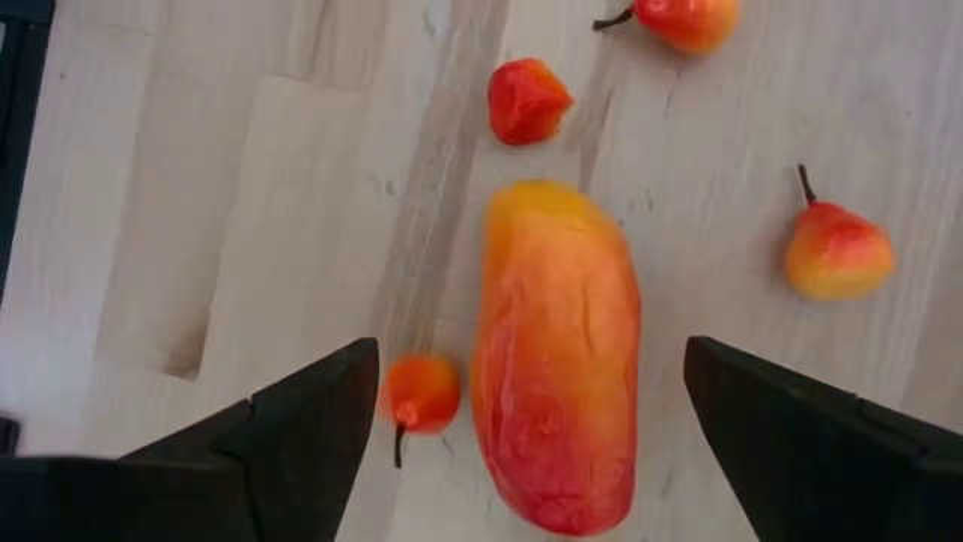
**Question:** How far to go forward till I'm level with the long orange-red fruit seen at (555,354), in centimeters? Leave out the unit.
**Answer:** 3.3

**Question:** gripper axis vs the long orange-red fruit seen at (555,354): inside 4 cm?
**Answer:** Yes.

